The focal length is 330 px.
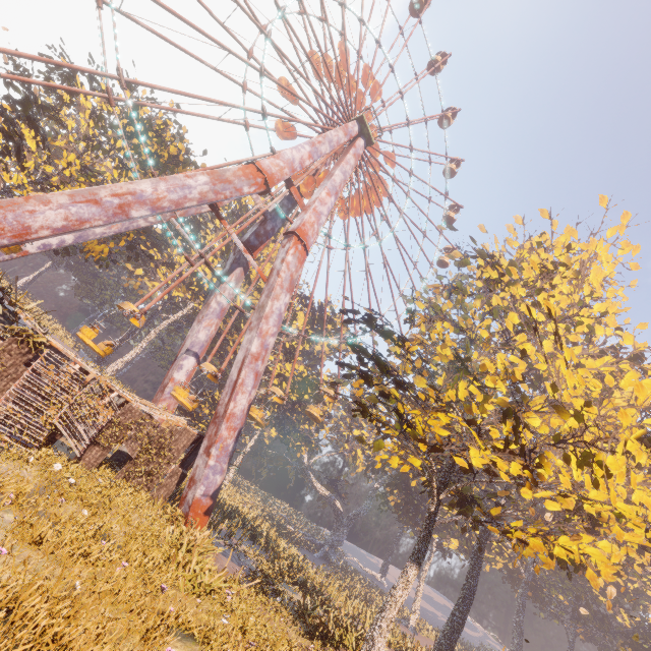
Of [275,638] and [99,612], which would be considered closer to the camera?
[99,612]

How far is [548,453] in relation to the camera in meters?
9.13

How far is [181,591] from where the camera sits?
31.9ft

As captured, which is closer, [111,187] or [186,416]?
[111,187]

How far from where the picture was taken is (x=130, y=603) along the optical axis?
755 cm

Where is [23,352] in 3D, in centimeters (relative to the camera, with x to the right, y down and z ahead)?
(-1142, 102, 1233)

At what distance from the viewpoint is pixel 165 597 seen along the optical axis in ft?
29.6

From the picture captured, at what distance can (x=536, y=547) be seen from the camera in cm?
1219

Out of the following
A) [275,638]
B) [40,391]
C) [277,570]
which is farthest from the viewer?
[277,570]

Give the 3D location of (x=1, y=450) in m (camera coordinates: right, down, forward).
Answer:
(-9.88, 3.80, 9.93)

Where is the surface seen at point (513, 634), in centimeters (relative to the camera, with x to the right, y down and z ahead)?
(2249, 3699, 3900)

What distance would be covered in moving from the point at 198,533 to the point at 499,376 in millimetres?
14068

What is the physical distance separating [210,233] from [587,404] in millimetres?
54563

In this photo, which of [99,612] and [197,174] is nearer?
[99,612]

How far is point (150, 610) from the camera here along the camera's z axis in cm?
777

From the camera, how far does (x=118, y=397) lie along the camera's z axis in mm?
18312

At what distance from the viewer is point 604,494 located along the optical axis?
10.5m

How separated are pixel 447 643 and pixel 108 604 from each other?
966 inches

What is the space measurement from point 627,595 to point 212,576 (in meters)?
54.3

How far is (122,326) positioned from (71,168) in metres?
63.1

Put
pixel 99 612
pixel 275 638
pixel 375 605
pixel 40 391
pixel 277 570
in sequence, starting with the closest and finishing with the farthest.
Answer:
pixel 99 612
pixel 275 638
pixel 40 391
pixel 277 570
pixel 375 605

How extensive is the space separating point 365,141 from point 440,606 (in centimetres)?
9672

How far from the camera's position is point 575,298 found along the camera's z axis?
13.7 m
